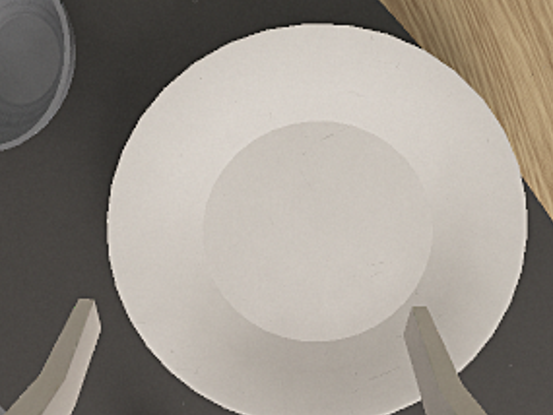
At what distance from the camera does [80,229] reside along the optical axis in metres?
0.259

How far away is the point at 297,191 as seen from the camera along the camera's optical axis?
0.243 meters

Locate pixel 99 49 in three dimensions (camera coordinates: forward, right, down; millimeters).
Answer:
(236, -92, -82)

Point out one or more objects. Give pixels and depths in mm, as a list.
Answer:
- plate (315, 222): 246 mm

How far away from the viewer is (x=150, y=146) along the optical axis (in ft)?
0.739

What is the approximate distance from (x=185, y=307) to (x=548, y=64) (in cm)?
23.0

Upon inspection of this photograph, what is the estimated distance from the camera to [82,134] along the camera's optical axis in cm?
24.7

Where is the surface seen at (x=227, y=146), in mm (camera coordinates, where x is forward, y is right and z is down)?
(237, -24, -30)

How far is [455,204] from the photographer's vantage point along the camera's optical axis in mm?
235

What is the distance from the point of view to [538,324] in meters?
0.257

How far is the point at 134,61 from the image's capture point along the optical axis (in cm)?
23.6

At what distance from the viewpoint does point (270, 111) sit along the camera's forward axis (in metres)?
0.231
